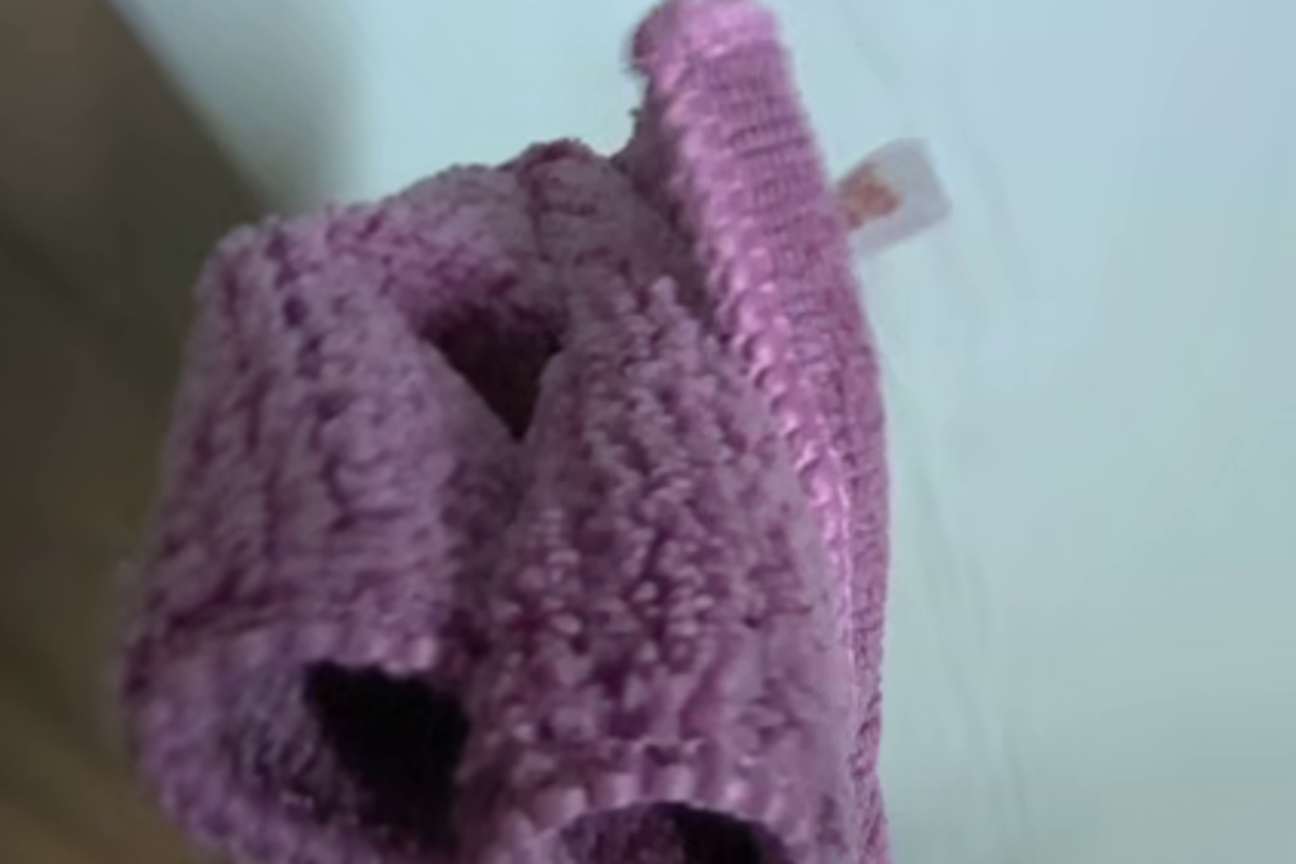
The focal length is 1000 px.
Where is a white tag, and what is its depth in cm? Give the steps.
Position in the image: (886, 188)
Endpoints: (869, 156), (906, 237)
Span in pixels = √((906 − 869)² + (237 − 156)²) = 89 px
Physical span ≈ 2.6 cm
Depth = focal length × physical span ÷ span in pixels = 1000 × 2.6 ÷ 89 = 29.2 cm
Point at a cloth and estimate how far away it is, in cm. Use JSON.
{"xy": [507, 605], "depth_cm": 6.1}
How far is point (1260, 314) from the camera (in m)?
0.30
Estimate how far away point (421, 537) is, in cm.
6.3
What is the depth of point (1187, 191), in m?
0.28
